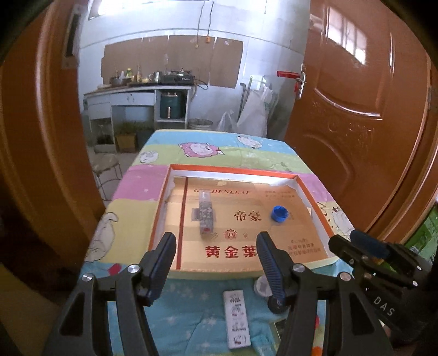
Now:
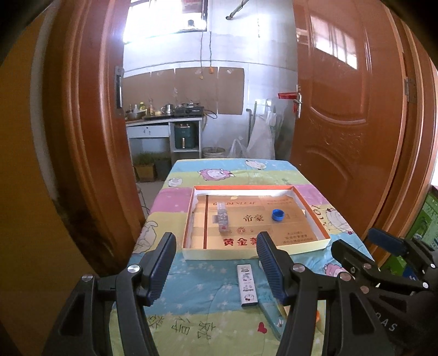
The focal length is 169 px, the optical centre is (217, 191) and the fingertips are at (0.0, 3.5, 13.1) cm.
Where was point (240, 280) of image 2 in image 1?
[227, 315]
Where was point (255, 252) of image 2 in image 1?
[249, 267]
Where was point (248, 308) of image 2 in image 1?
[238, 352]
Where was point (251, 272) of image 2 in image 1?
[244, 303]
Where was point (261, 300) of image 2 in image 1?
[255, 343]
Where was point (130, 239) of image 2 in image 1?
[82, 240]
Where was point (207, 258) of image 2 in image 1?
[181, 275]
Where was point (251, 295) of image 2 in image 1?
[243, 337]
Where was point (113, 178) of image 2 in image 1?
[48, 157]
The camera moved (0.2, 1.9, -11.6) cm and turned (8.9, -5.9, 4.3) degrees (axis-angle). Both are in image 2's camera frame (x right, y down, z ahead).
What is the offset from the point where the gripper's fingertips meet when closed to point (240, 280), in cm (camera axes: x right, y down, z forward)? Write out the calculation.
Same point in image 1: (227, 315)
Lens distortion: too large to triangulate
Estimated depth ≈ 24.6 cm
Right of the camera ≈ 3.7 cm
Down from the camera ≈ 14.5 cm
From the fingertips = (right, down, depth) - fingertips = (3.7, 14.5, 24.6) - (0.0, 3.5, 13.1) = (3.7, 11.0, 11.5) cm
Between the fingers? no
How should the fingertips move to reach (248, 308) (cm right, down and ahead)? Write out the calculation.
Same point in image 1: (238, 352)
Lens distortion: too large to triangulate
Estimated depth ≈ 20.9 cm
Right of the camera ≈ 4.8 cm
Down from the camera ≈ 17.9 cm
From the fingertips = (right, down, depth) - fingertips = (4.8, 17.9, 20.9) - (0.0, 3.5, 13.1) = (4.8, 14.4, 7.8) cm
Between the fingers? no
